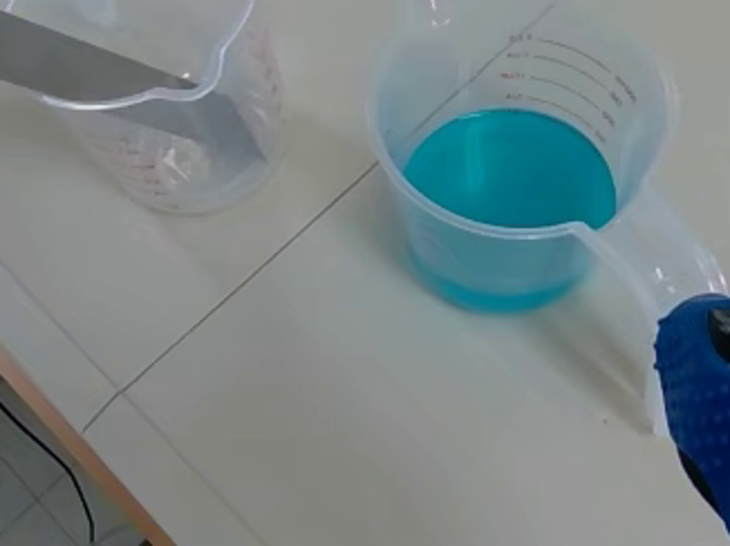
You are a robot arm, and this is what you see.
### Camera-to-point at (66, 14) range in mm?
339 mm

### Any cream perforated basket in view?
no

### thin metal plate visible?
yes

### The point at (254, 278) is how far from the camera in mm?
350 mm

